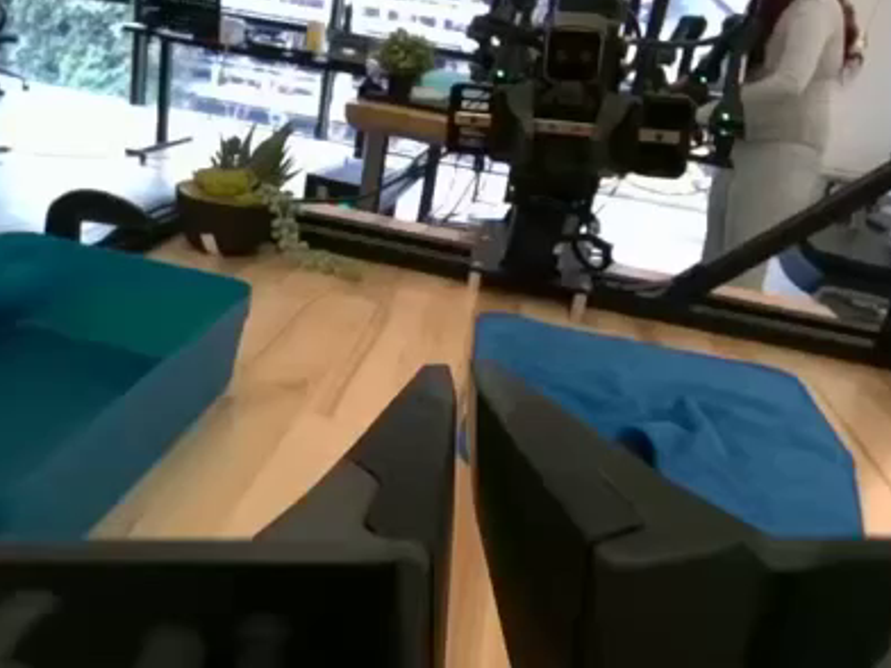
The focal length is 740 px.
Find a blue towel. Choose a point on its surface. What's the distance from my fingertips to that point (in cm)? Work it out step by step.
Where the fingertips would meet: at (454, 396), depth ≈ 11.0 cm
Blue towel: at (721, 421), depth ≈ 54.2 cm
Ahead = object depth - fingertip depth = 54.2 - 11.0 = 43.2 cm
Right of the fingertips ≈ 23.8 cm
Down from the fingertips ≈ 9.5 cm
Distance = √(ahead² + right² + down²) = √(43.2² + 23.8² + 9.5²) = 50.2 cm
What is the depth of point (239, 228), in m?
0.718
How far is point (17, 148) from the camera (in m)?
3.849
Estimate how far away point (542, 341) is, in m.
0.637
